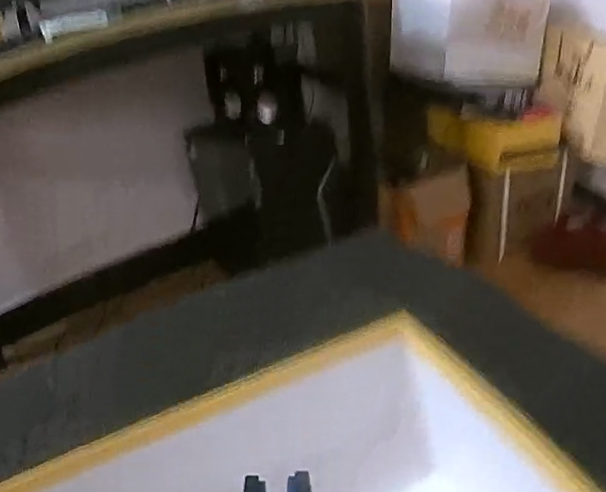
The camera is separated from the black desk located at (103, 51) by 692 millimeters.
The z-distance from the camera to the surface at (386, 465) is 345 millimeters.
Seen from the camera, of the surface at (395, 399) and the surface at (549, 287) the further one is the surface at (549, 287).
